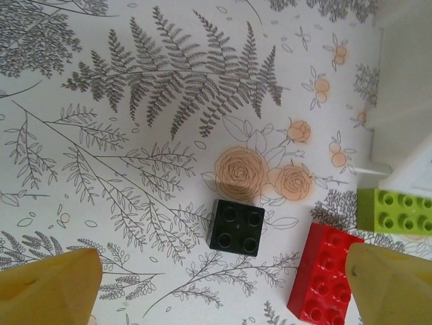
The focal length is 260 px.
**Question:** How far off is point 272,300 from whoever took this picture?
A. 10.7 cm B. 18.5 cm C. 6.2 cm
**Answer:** B

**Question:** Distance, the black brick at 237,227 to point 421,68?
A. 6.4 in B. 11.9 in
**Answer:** A

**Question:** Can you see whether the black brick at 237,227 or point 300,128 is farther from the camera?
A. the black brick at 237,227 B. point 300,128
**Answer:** B

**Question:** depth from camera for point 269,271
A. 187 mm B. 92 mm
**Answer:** A

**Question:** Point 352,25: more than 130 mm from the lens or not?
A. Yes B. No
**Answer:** A

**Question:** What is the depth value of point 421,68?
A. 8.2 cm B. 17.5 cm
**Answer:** B

